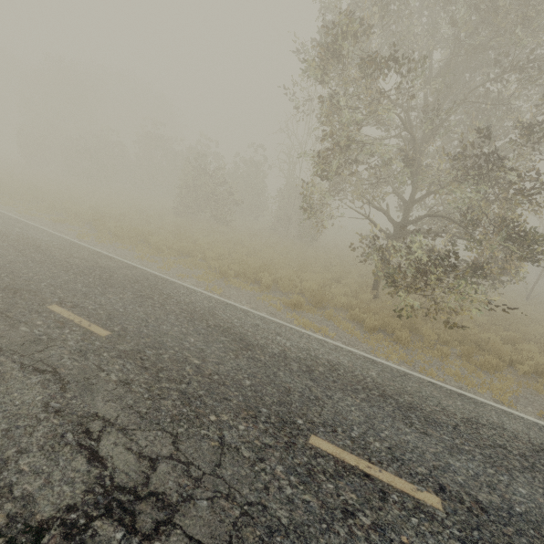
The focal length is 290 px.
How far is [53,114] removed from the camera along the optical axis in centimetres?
3421

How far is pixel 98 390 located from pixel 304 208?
28.4 feet

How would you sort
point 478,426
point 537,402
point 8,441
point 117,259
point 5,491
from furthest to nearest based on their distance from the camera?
1. point 117,259
2. point 537,402
3. point 478,426
4. point 8,441
5. point 5,491

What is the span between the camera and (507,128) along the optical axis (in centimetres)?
1143

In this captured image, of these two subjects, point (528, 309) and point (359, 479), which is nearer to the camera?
point (359, 479)

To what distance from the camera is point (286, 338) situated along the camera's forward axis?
719cm

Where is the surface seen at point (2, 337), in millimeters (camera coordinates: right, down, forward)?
(-4476, 1085, 4862)

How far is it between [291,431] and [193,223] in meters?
18.1

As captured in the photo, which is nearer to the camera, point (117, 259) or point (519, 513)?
point (519, 513)

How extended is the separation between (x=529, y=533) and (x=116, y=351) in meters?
6.38

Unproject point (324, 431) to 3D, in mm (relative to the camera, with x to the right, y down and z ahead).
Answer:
(800, 2428, 4446)

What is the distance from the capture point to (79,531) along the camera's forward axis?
2.68 meters

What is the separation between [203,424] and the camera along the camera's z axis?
4.06 m

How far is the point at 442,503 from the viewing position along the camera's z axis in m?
3.71

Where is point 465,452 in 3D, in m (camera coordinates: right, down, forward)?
(3.12, 2.91, 4.71)

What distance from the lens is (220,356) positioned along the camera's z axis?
5.72 metres

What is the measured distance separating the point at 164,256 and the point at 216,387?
852cm

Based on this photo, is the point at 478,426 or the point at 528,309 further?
the point at 528,309

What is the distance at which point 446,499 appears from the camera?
378 centimetres

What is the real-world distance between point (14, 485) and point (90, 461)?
2.13 ft

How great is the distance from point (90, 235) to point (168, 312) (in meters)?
8.00

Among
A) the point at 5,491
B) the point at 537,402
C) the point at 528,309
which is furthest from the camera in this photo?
the point at 528,309

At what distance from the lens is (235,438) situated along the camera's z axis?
13.0 ft
